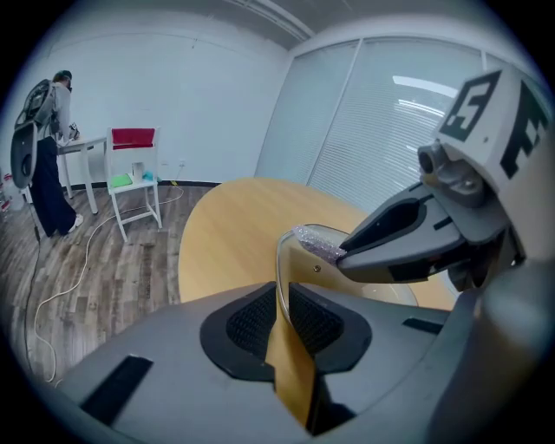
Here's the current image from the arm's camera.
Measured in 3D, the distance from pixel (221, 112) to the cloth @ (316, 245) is 211.9 cm.
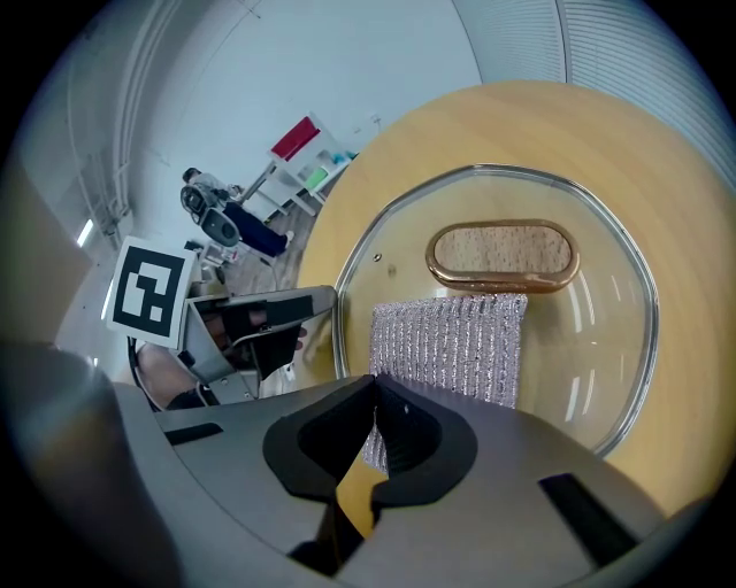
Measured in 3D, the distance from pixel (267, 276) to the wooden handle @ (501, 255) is 239.3 cm.
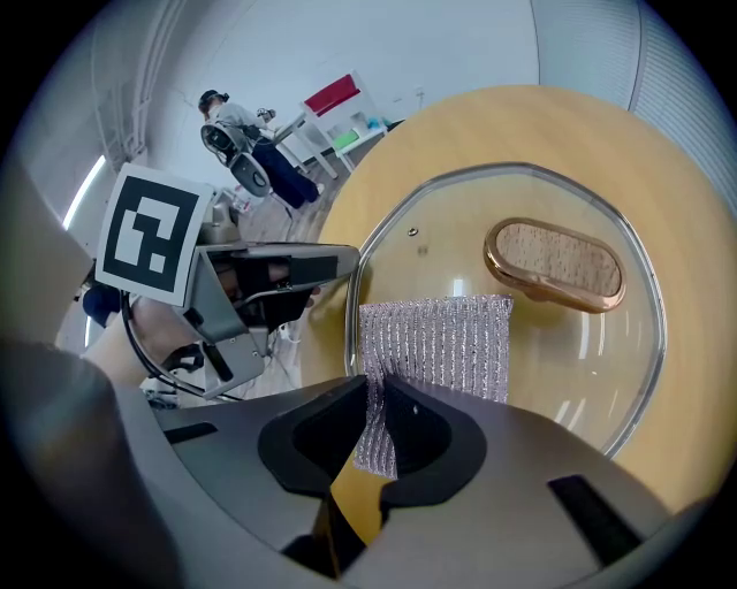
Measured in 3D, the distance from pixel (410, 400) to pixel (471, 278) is 10.9 cm.
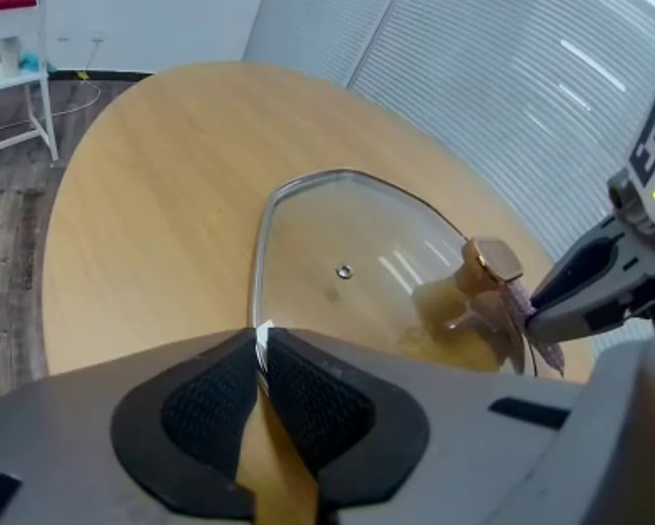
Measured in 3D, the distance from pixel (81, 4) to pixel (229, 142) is 206.4 cm.
